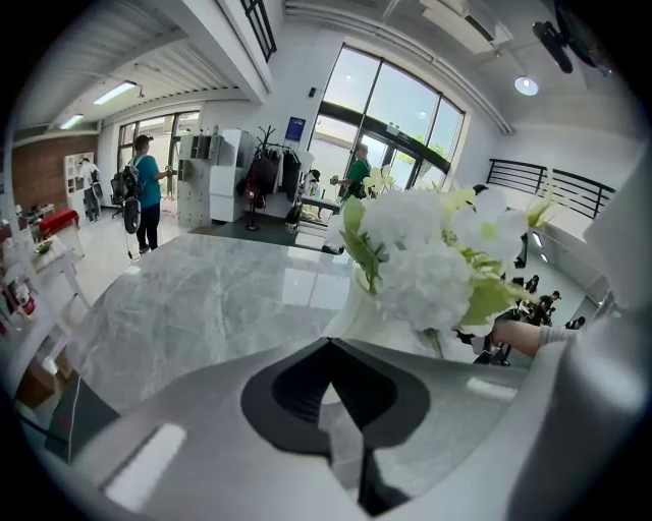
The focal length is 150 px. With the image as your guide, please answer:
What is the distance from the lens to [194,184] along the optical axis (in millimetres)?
2150

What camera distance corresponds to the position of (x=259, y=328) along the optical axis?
30.5cm

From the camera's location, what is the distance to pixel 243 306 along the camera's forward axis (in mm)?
338

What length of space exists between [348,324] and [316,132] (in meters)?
3.717

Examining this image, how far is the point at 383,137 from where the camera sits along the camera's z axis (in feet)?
8.836

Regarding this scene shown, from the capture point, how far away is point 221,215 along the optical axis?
97.21 inches

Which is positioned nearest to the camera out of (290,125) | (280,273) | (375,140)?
(280,273)

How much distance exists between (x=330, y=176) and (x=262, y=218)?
173.3cm

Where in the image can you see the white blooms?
(427, 266)

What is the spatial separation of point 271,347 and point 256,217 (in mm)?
3305

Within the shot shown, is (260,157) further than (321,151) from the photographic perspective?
No

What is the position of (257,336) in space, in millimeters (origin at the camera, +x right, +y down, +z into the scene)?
(-147, 152, 286)

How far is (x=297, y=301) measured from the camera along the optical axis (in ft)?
1.340

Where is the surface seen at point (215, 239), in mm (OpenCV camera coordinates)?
(-468, -98, 555)

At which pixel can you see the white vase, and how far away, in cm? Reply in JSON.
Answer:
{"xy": [351, 304], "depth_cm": 13.3}

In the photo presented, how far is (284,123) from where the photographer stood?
7.312 feet

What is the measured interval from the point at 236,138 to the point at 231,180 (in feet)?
2.434

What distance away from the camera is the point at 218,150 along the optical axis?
198.0 cm

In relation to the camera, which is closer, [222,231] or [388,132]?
[222,231]
